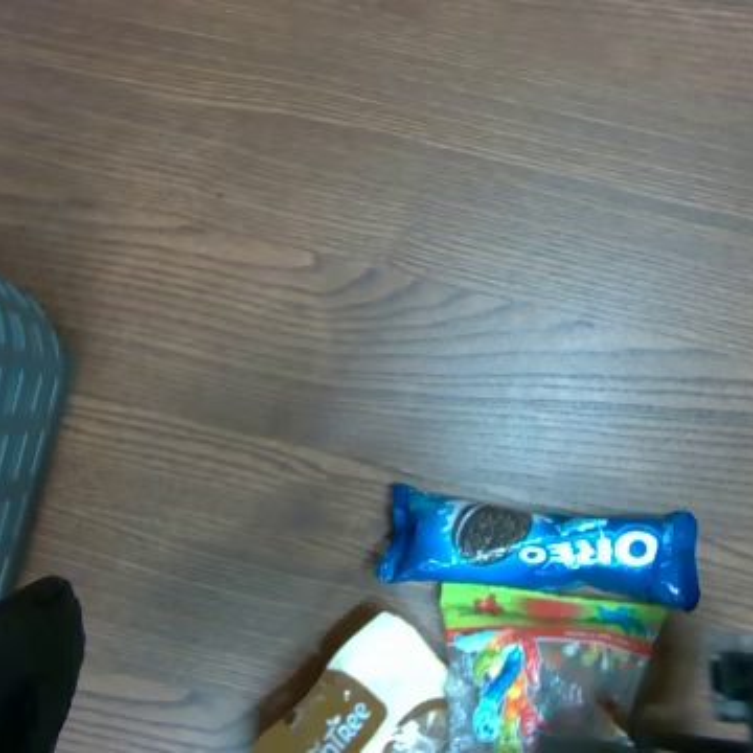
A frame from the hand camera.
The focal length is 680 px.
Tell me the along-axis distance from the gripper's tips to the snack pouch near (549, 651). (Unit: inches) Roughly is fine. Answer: 8
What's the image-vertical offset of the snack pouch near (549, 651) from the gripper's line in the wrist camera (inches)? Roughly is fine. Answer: down 9
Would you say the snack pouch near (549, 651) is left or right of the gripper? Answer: right
